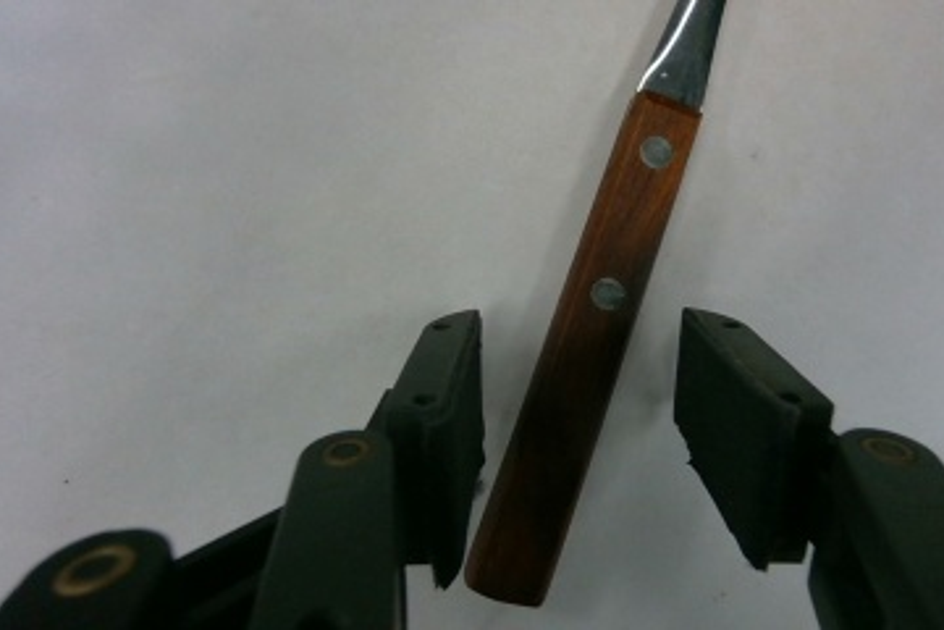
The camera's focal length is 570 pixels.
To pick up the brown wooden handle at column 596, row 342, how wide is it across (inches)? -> The true width of the brown wooden handle at column 596, row 342 is 0.6 inches.
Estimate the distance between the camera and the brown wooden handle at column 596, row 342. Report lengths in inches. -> The depth of the brown wooden handle at column 596, row 342 is 4.1 inches.
